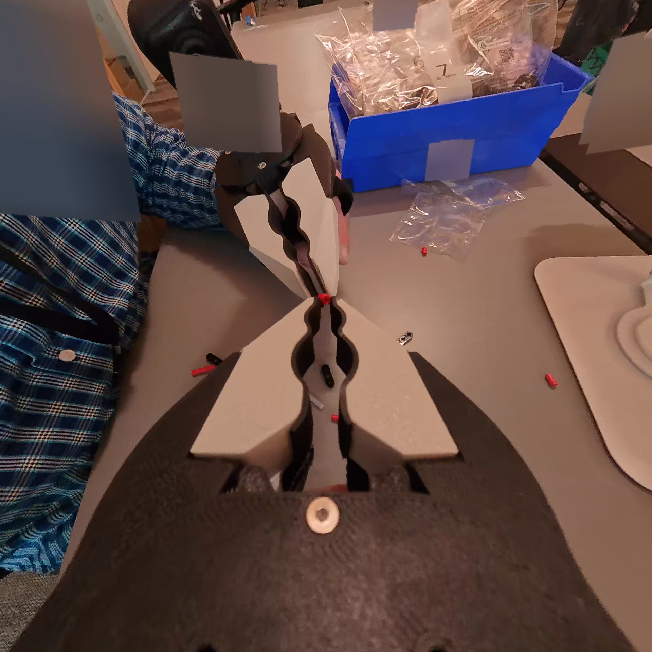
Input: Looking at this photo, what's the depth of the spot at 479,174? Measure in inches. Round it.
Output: roughly 16 in
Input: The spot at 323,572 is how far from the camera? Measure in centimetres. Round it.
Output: roughly 4 cm
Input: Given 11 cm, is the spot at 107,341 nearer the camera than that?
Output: no
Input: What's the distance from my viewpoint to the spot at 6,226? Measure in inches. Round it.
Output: roughly 8 in
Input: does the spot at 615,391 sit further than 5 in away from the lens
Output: yes
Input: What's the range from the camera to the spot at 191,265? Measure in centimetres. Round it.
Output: roughly 37 cm
